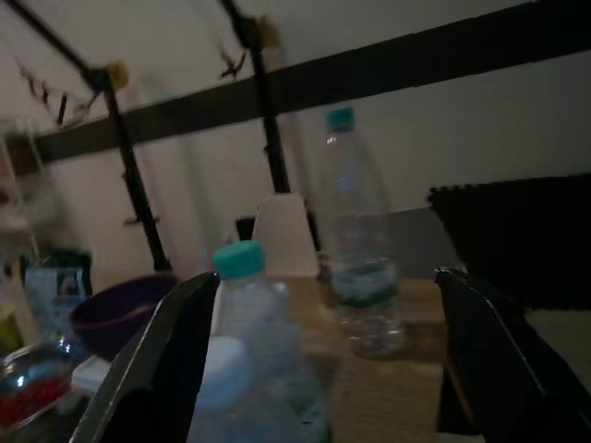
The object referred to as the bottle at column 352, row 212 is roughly 259 millimeters long.
